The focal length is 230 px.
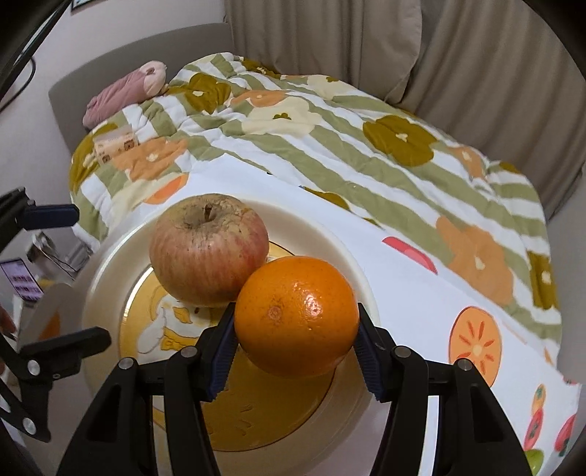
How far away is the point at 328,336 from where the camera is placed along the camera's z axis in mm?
81

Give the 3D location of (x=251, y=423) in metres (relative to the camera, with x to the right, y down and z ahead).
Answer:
(-0.026, 0.106, 0.106)

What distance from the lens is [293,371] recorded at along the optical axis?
0.268 feet

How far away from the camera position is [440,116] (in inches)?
29.77

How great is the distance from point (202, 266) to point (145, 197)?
19.85 inches

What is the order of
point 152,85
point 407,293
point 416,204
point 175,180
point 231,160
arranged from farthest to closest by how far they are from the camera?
1. point 152,85
2. point 416,204
3. point 231,160
4. point 175,180
5. point 407,293

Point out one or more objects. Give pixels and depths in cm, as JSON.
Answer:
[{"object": "apple", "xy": [209, 253], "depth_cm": 10.1}, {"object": "cream plate", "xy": [106, 271], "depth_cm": 12.4}, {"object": "orange", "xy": [297, 317], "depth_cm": 8.2}]

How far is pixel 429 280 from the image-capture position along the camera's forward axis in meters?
0.18

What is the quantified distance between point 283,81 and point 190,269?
123.1 cm

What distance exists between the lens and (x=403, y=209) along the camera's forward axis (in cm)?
46.0

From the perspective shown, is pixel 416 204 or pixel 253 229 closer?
pixel 253 229

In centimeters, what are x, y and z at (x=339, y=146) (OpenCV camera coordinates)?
(12.8, -29.0, 57.1)

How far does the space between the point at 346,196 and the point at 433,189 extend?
0.27 m

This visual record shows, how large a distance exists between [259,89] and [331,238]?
0.97 metres

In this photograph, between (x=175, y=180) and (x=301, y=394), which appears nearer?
(x=301, y=394)

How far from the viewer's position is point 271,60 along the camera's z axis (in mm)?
972

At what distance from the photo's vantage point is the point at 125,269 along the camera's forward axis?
0.14 meters

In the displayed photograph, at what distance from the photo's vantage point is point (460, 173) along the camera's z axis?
1.624 feet
